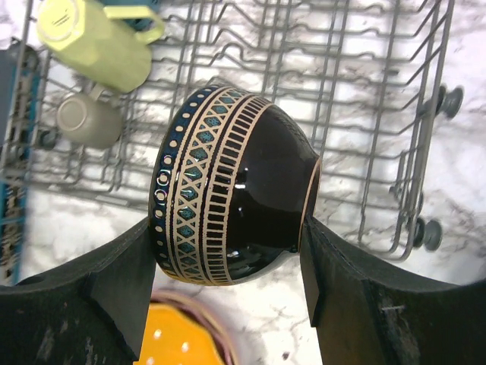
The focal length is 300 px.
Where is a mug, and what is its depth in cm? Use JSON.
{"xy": [83, 32], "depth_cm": 29.5}
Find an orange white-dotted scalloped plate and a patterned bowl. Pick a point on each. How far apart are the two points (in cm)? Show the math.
Orange white-dotted scalloped plate: at (175, 340), depth ≈ 34.4 cm
Patterned bowl: at (235, 186), depth ≈ 11.7 cm
Gap in the image plane ≈ 19.6 cm
Depth gap = 34.4 - 11.7 = 22.7 cm
Distance = sqrt(gap in the image plane^2 + depth gap^2) = sqrt(19.6^2 + 22.7^2) = 30.0 cm
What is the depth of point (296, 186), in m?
0.130
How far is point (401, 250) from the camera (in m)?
0.351
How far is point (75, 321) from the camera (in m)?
0.074
